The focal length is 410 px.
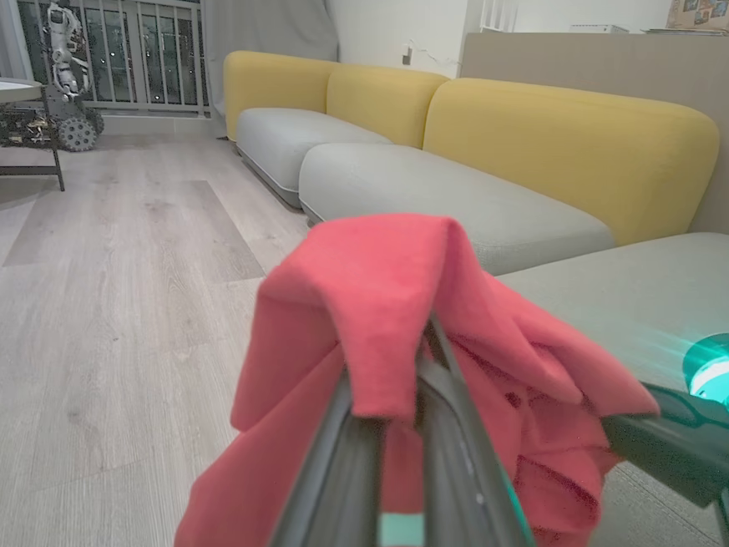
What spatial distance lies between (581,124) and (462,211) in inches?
21.95

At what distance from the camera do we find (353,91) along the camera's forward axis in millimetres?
2419

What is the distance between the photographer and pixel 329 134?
184.1cm

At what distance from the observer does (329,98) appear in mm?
2736

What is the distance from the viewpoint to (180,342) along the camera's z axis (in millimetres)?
1047

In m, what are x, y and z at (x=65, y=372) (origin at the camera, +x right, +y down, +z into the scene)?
(-0.637, 0.210, 0.934)

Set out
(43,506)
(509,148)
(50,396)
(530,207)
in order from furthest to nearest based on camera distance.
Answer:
(509,148), (530,207), (50,396), (43,506)

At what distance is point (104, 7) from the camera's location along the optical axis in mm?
2956

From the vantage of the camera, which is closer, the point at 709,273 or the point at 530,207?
the point at 709,273

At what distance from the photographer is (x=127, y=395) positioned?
884 millimetres

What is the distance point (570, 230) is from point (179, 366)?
0.992 metres

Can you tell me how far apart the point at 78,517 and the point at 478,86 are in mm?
1731

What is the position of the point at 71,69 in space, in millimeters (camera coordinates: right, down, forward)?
(-1752, -1221, 2524)

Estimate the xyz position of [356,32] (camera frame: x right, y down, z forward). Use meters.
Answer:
(-0.066, -1.757, 2.920)

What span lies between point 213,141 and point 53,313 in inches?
93.09

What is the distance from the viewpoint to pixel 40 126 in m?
2.555

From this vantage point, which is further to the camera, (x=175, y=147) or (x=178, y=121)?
(x=178, y=121)

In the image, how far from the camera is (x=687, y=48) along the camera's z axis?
1.089m

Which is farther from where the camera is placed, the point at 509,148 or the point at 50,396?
the point at 509,148

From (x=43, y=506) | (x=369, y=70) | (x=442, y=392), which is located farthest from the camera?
(x=369, y=70)

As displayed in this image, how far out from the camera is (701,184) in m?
1.055

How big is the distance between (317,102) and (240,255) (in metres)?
1.657

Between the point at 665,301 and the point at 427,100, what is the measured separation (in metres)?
1.543
